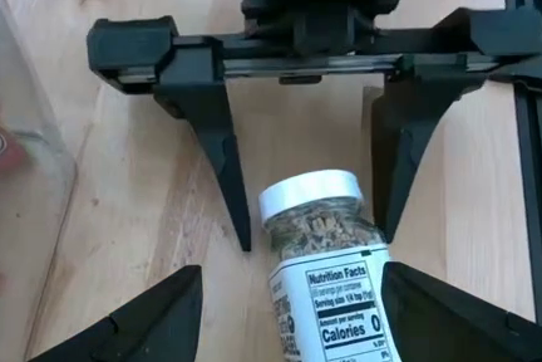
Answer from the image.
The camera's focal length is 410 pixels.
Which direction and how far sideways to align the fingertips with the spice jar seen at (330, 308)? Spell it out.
right: two centimetres

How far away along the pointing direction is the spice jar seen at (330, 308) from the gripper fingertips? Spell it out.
three centimetres

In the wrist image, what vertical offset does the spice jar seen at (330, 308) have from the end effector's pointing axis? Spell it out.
down: three centimetres

